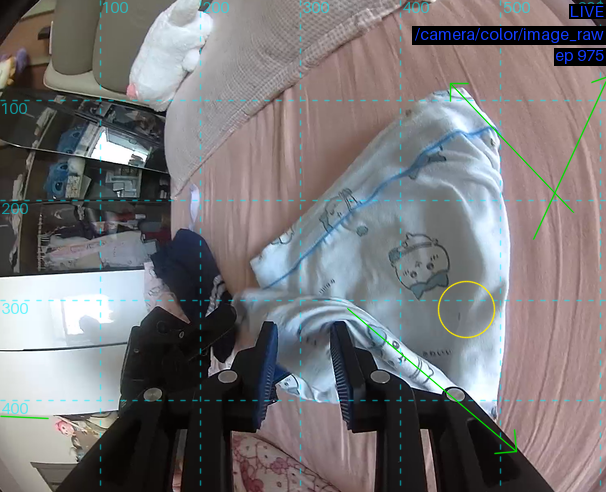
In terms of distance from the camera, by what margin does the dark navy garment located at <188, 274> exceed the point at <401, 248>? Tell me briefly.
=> 22.4 cm farther.
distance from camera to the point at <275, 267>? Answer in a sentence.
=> The depth is 23.0 cm.
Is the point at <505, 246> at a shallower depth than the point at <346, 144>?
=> yes
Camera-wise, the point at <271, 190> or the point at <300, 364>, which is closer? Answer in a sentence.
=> The point at <300, 364> is the nearer one.
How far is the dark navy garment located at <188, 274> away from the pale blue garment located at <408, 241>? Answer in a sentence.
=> It comes to 33.8 cm.
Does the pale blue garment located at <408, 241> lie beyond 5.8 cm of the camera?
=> yes
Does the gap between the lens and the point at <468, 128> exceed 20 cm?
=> no
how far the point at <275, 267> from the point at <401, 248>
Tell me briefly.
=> Around 12.1 cm.
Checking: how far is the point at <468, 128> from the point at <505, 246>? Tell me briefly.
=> Roughly 6.9 cm in a straight line.
